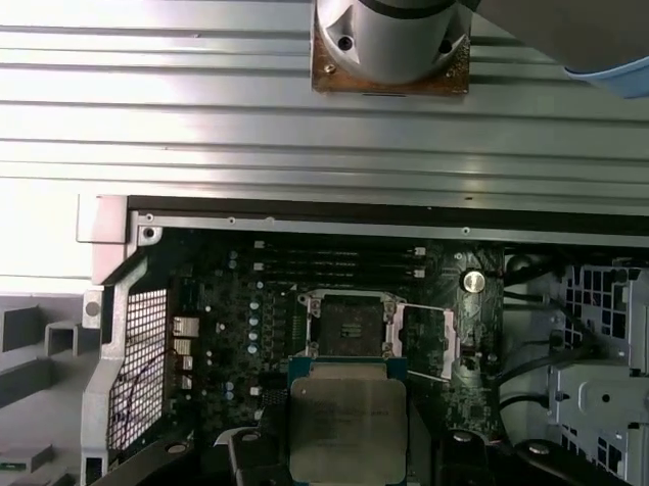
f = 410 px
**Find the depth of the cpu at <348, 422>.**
14.6 cm, roughly.

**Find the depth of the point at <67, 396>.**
40.1 cm, roughly.

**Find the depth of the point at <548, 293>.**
39.6 cm, roughly.

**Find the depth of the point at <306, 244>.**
38.5 cm, roughly.

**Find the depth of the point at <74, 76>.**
42.2 cm, roughly.

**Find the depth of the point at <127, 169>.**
41.6 cm, roughly.

